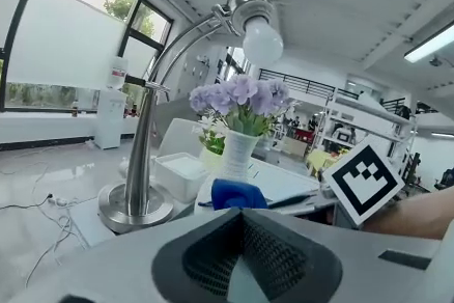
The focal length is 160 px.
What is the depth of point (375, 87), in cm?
299.3
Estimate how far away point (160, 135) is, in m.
2.504
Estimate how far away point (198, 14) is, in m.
2.880
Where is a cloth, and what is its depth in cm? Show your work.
Pixel: (229, 193)
Opposite edges: (211, 194), (260, 192)
Apparent span = sqrt((260 - 211)^2 + (194 - 192)^2) = 49 px
Physical span ≈ 7.1 cm
Distance from the camera = focal length * physical span / apparent span = 160 * 7.1 / 49 = 23.2 cm
